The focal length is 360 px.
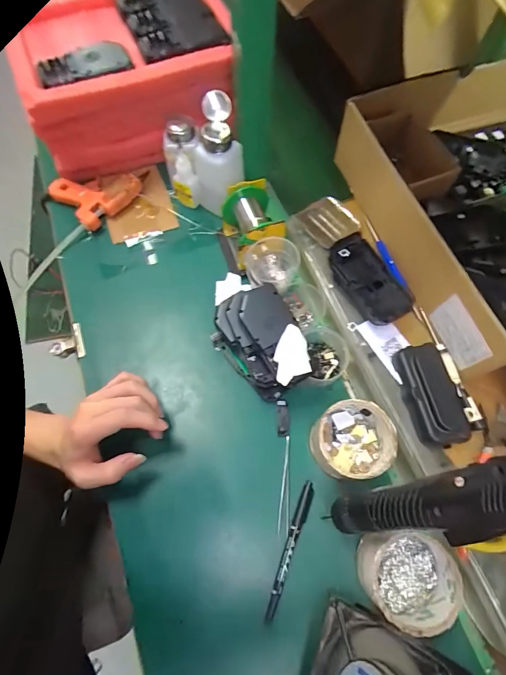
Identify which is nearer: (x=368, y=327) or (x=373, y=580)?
(x=373, y=580)

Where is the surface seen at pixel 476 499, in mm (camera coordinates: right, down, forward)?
(140, 101, 221)

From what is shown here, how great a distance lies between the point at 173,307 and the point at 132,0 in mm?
446

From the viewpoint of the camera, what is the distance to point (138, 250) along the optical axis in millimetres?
527

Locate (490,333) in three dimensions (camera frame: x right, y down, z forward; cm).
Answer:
(22.6, -0.4, 33.7)

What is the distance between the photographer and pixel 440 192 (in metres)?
0.450

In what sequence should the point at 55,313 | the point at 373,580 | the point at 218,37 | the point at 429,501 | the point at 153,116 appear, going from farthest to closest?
the point at 55,313, the point at 153,116, the point at 218,37, the point at 373,580, the point at 429,501

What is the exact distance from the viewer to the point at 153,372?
1.528ft

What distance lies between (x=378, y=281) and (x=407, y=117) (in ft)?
0.791

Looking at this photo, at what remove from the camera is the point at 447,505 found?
24.1 cm

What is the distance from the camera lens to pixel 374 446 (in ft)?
1.364

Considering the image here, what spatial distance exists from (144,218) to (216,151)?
0.156 metres

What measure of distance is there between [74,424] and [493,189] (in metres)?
0.589

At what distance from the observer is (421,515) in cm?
26.2

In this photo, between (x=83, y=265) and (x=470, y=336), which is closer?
(x=470, y=336)

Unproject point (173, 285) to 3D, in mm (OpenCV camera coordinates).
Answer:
(-116, -75, 514)

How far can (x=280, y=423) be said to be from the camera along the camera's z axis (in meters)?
0.441

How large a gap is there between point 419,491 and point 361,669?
17.0cm

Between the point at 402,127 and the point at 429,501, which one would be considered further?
the point at 402,127

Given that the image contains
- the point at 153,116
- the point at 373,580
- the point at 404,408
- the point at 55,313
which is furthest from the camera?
the point at 55,313

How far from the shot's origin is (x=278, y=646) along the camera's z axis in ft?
1.339

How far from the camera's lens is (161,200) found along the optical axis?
0.561m

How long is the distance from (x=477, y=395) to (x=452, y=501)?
201 millimetres
